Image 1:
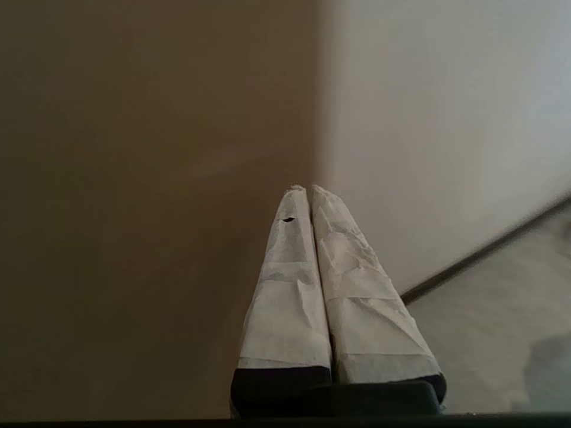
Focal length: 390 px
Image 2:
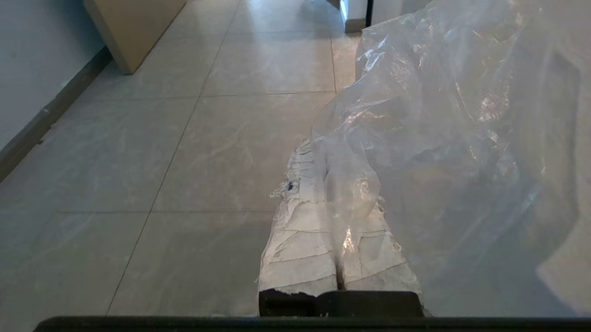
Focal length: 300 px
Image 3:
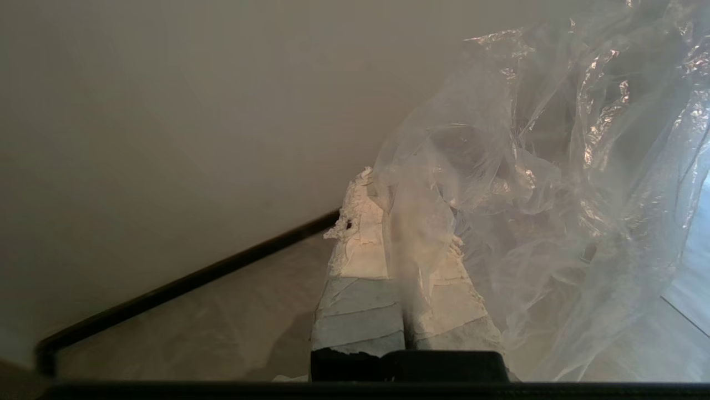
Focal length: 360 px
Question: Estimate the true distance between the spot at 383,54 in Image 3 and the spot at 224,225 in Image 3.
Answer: The actual distance between the spot at 383,54 in Image 3 and the spot at 224,225 in Image 3 is close to 51.6 cm.

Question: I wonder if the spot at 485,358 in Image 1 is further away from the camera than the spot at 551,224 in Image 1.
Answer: No

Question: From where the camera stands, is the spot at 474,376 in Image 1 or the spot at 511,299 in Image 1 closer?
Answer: From the camera's viewpoint, the closer of the spot at 474,376 in Image 1 and the spot at 511,299 in Image 1 is the spot at 474,376 in Image 1.

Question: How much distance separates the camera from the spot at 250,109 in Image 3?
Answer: Looking through the camera, the spot at 250,109 in Image 3 is about 69.1 cm away.

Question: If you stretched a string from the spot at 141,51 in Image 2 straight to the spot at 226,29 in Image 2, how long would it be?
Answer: The spot at 141,51 in Image 2 and the spot at 226,29 in Image 2 are 50.1 cm apart.

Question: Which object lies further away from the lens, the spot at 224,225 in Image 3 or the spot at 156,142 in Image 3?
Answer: Between the spot at 224,225 in Image 3 and the spot at 156,142 in Image 3, the one lying at greater depth is the spot at 224,225 in Image 3.

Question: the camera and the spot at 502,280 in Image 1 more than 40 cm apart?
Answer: Yes

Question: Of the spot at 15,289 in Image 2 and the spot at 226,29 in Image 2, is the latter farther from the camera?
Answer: Yes

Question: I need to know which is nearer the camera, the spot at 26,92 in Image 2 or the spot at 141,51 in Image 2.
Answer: Checking the spot at 26,92 in Image 2 against the spot at 141,51 in Image 2, the one with less depth is the spot at 26,92 in Image 2.

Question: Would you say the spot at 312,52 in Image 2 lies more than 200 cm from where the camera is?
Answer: No

